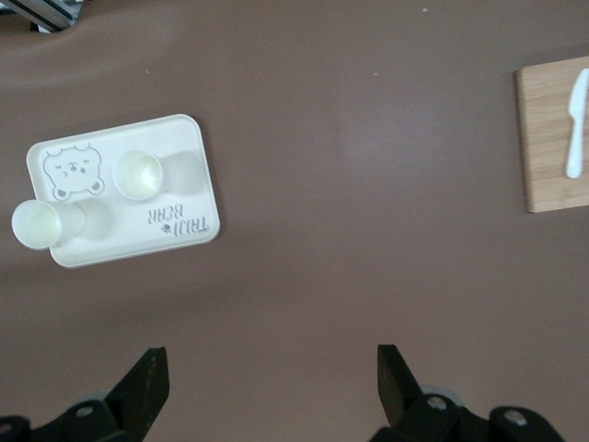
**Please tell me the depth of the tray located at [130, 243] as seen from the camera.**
It's 63 cm away.

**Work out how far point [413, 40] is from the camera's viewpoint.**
Somewhere near 58 cm.

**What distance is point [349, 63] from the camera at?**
About 59 cm from the camera.

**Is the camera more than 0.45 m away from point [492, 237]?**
yes

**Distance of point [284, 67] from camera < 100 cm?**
yes

